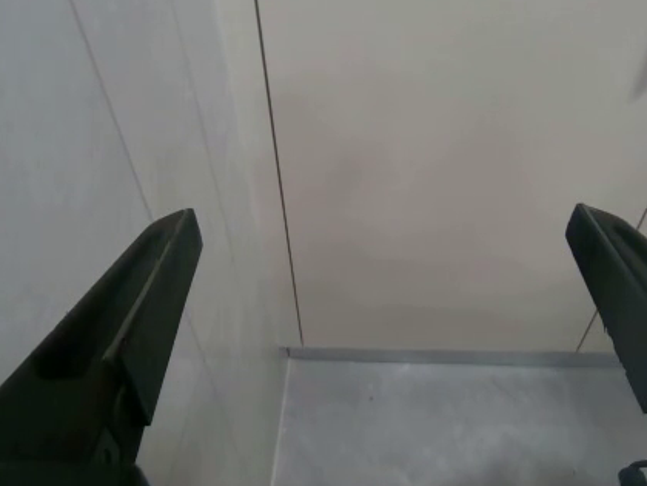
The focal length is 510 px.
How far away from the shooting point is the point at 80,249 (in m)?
0.226

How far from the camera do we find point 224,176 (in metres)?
0.428

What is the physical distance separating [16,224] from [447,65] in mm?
351

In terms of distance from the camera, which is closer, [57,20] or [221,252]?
[57,20]

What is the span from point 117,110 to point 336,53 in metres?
0.218

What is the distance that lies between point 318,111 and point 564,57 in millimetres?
217

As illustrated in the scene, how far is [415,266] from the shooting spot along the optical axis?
23.21 inches

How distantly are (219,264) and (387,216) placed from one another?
0.199 metres

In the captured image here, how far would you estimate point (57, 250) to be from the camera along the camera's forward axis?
21.1 centimetres

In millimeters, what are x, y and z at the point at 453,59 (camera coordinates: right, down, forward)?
(110, -155, 418)

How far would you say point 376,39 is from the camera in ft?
1.338

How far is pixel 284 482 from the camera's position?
69.5cm

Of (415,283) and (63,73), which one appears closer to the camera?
(63,73)

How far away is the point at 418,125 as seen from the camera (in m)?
0.462

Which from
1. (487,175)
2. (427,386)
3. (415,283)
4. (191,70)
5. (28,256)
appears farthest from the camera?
(427,386)

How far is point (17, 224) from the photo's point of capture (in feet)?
0.615

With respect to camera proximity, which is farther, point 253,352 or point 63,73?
point 253,352

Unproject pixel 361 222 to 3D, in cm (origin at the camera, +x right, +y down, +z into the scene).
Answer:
(4.2, -2.2, 54.5)

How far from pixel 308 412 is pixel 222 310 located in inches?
15.36

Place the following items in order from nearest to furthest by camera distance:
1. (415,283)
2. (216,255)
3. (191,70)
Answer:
1. (191,70)
2. (216,255)
3. (415,283)

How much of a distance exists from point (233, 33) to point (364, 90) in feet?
0.387

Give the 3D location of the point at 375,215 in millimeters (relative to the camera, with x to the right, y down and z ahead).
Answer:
(56, -30, 538)

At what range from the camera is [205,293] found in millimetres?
391
